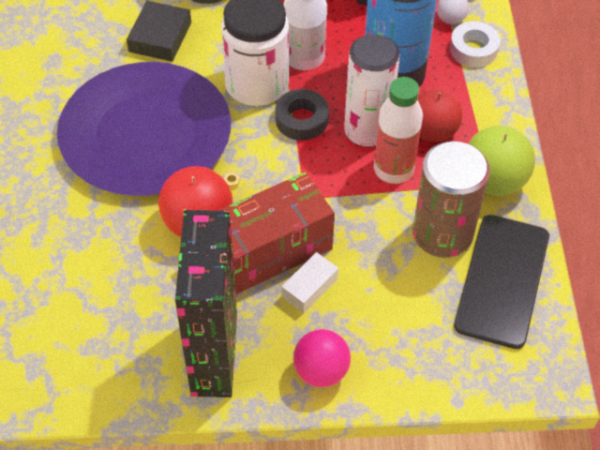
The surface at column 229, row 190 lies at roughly 1.155 meters from the camera.
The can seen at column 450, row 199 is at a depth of 1.081 meters.
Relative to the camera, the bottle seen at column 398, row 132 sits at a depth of 1.153 meters.
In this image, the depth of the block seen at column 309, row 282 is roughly 1.127 meters.
